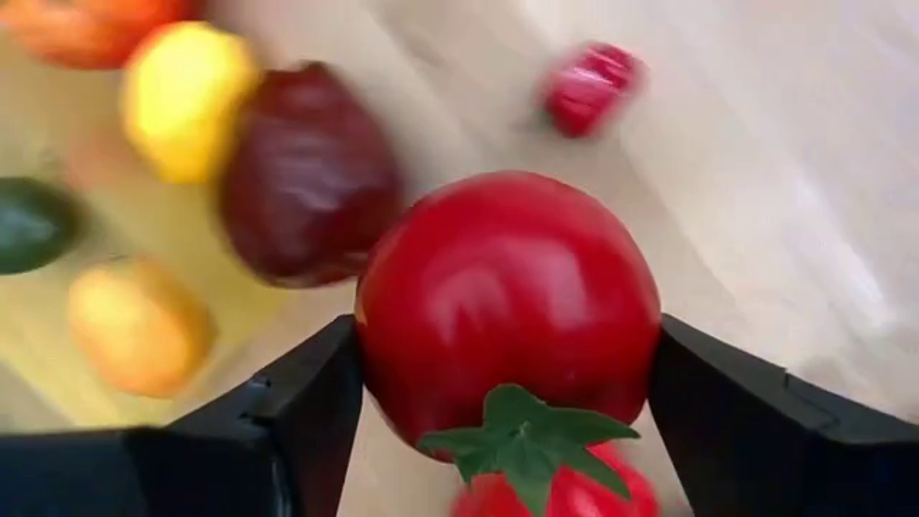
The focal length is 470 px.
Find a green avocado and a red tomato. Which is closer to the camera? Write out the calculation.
Green avocado: at (39, 214), depth ≈ 24.3 cm
Red tomato: at (509, 292), depth ≈ 8.4 cm
Comparison: 8.4 < 24.3
Closer: red tomato
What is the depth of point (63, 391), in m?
0.335
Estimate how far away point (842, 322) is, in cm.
19.6
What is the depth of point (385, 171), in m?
0.172
